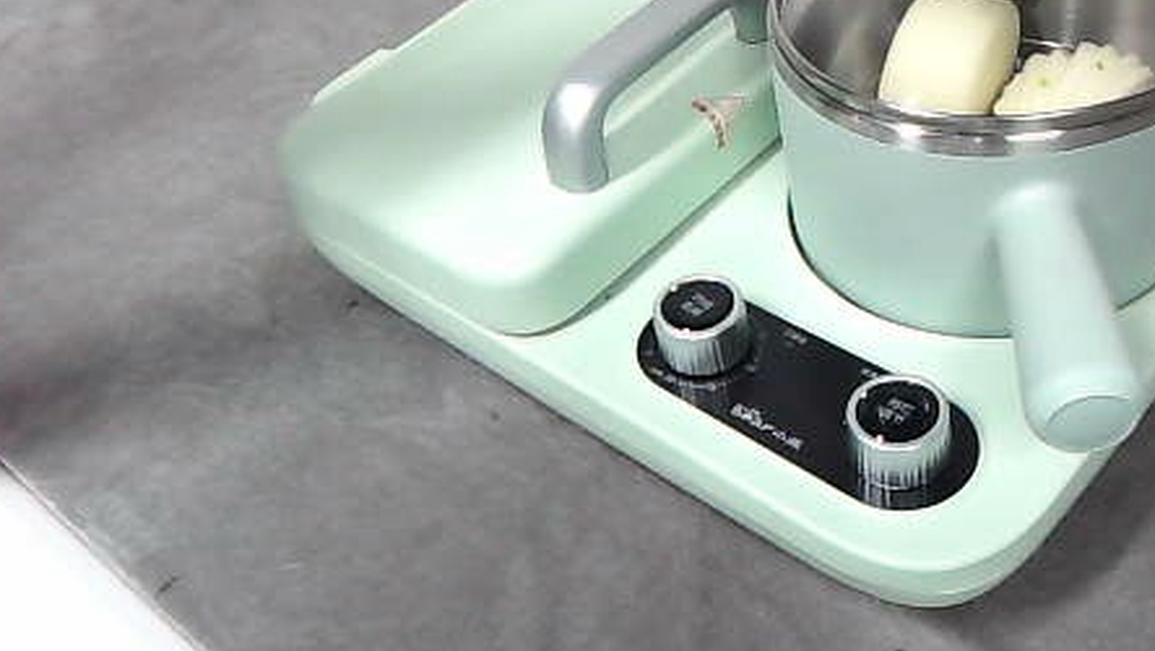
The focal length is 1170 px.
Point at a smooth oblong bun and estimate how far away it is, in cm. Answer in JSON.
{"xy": [950, 58], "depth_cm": 40.1}
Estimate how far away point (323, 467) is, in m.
0.491
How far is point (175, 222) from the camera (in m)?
0.616
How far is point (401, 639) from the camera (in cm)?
43.3
